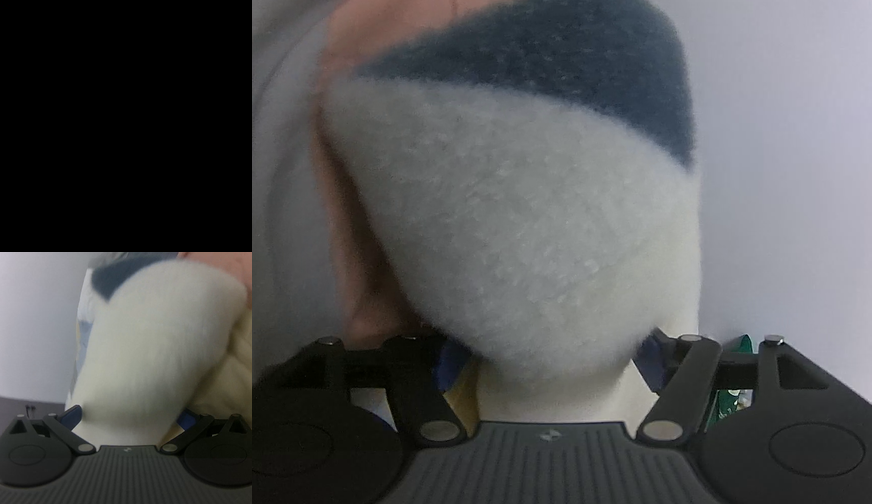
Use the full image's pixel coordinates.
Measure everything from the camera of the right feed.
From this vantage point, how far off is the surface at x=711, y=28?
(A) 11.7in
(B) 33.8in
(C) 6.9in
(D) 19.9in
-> B
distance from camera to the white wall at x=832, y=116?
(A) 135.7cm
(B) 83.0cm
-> B
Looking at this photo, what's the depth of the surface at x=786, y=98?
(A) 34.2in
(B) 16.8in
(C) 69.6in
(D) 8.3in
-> A
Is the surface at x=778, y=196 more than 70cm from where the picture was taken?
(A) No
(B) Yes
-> B
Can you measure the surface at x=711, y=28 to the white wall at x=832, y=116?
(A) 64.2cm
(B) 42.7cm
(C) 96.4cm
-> B
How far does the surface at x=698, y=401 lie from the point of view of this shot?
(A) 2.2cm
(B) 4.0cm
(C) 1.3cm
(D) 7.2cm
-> D
